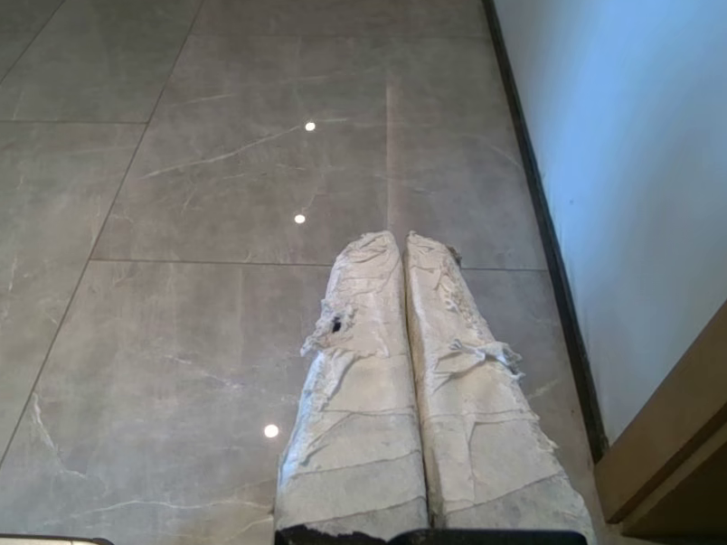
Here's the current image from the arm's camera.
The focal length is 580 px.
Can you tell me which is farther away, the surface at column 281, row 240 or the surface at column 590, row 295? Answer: surface at column 281, row 240
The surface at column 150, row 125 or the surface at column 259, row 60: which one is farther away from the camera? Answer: surface at column 259, row 60
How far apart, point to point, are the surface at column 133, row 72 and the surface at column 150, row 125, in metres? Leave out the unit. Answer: 0.25
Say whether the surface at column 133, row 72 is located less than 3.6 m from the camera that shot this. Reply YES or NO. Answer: YES
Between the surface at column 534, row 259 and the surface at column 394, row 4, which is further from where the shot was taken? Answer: surface at column 394, row 4
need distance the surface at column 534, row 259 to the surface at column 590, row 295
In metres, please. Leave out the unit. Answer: 0.20
